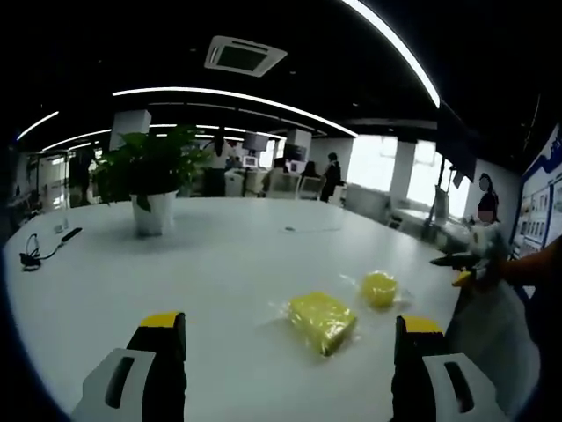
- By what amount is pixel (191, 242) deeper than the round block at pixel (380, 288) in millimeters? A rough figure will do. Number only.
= 155
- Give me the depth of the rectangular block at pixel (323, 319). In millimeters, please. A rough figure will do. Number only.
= 218
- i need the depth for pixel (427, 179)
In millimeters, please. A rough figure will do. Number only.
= 3431
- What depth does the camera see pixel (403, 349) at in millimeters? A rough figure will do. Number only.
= 55
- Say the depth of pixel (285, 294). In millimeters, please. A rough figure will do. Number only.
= 321
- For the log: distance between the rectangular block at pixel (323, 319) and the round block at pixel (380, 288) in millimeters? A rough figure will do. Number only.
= 166
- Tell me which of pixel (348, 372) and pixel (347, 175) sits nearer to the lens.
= pixel (348, 372)
